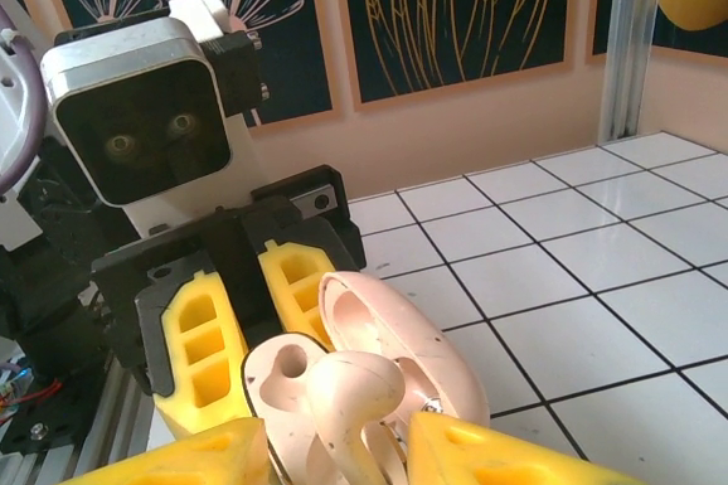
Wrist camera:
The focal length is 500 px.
Quick one: fingertip distance to the beige earbud, in cm? Digits only. Answer: 1.3
Under 74 centimeters from my fingertips to the white tile seen at (x=654, y=431)? (yes/no) Answer: Yes
